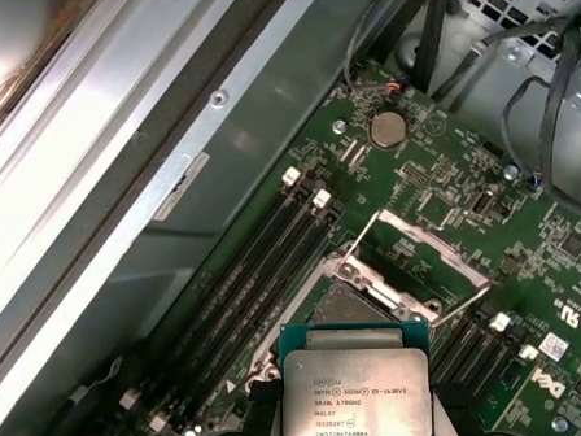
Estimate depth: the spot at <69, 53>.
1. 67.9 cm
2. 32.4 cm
2. 32.4 cm
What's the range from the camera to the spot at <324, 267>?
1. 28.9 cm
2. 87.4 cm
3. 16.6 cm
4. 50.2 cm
1. 28.9 cm
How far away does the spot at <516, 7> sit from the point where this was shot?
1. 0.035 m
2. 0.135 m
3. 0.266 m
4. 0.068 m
3. 0.266 m
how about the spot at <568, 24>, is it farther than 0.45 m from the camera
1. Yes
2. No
2. No
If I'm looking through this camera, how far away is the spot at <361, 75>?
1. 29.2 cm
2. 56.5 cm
1. 29.2 cm
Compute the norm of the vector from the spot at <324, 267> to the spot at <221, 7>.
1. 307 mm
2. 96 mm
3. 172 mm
3. 172 mm
